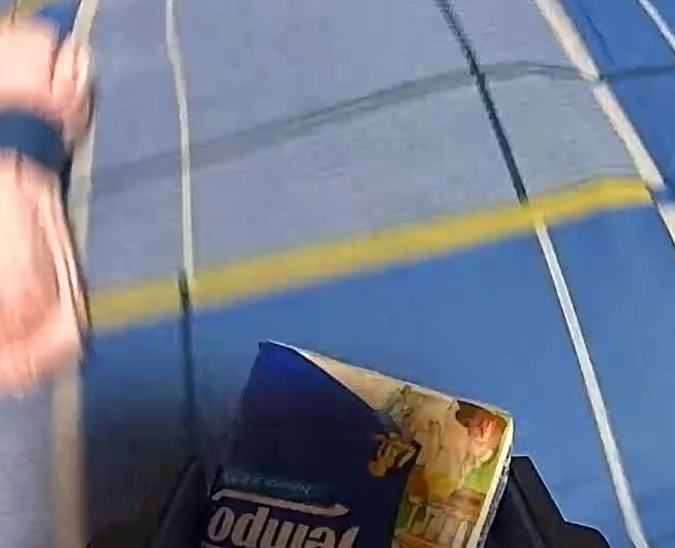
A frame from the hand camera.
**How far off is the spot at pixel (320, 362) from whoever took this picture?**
About 11.8 cm.

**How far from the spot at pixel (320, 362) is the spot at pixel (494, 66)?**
About 12.4 cm.

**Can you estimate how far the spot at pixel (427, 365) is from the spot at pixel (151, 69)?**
Looks like 14.7 cm.

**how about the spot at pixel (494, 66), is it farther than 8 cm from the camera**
Yep

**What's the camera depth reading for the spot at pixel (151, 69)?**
Roughly 21.3 cm from the viewpoint.

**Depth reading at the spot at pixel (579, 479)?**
13.1 cm.

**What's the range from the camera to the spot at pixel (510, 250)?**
Somewhere near 16.1 cm.

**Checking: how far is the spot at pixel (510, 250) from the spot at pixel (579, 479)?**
My estimate is 6.2 cm.

